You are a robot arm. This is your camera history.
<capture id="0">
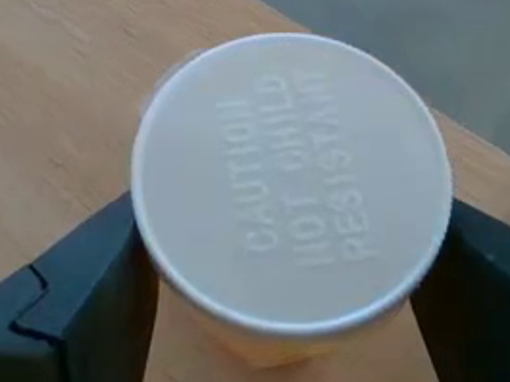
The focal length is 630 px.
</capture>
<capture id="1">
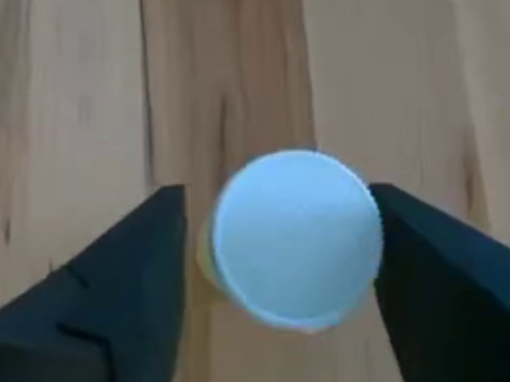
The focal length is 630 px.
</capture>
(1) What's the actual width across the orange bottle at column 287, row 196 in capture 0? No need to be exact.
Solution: 4 cm
